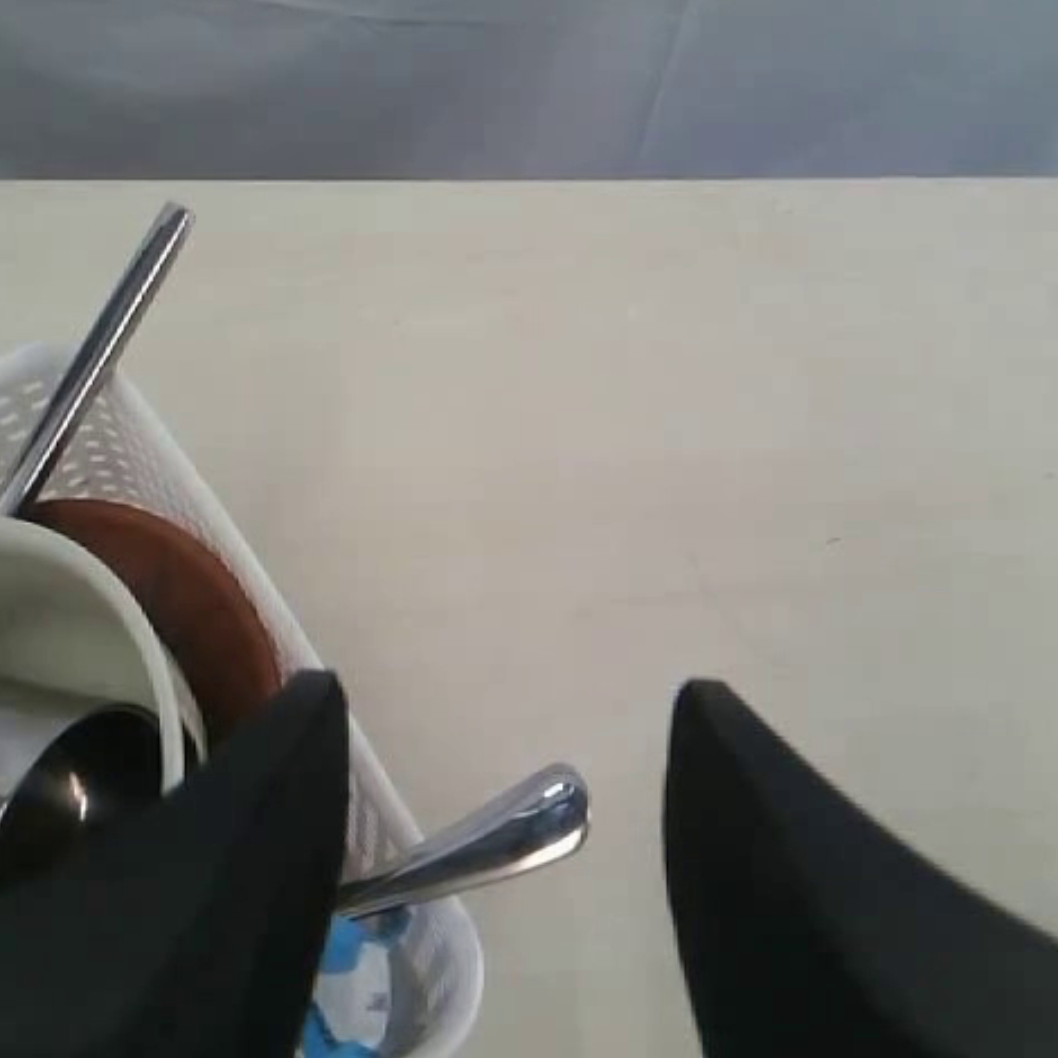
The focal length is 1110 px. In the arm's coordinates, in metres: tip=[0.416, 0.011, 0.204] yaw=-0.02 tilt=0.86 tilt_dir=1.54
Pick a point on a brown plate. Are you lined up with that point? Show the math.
Brown plate: pixel (181, 613)
Where the gripper would land if it went straight down: (466, 930)
Offset right in the picture ≈ -0.076 m
Offset up in the picture ≈ 0.080 m
Picture right, in the arm's axes = (cos(yaw), sin(yaw)) = (cos(-0.02), sin(-0.02)) = (1.000, -0.020)
Picture up, in the arm's axes = (-sin(yaw), cos(yaw)) = (0.020, 1.000)
Move = offset right × picture right + offset up × picture up = -0.076 × (1.000, -0.020) + 0.080 × (0.020, 1.000) = (-0.074, 0.082) m
Target = tip + move = (0.416, 0.011) + (-0.074, 0.082) = (0.342, 0.093) m
Distance to move = √((-0.074)² + 0.082²) = 0.110 m
Lined up (within 0.02 m)? 0.110 ≥ 0.02, so no
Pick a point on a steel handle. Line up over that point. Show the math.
Steel handle: pixel (485, 840)
Where the gripper would land if it went straight down: (466, 930)
Offset right in the picture ≈ 0.003 m
Offset up in the picture ≈ 0.013 m
Picture right, in the arm's axes = (cos(yaw), sin(yaw)) = (cos(-0.02), sin(-0.02)) = (1.000, -0.020)
Picture up, in the arm's axes = (-sin(yaw), cos(yaw)) = (0.020, 1.000)
Move = offset right × picture right + offset up × picture up = 0.003 × (1.000, -0.020) + 0.013 × (0.020, 1.000) = (0.003, 0.013) m
Target = tip + move = (0.416, 0.011) + (0.003, 0.013) = (0.419, 0.024) m
Distance to move = √(0.003² + 0.013²) = 0.013 m
Lined up to begin with (within 0.02 m)? 0.013 < 0.02, so yes
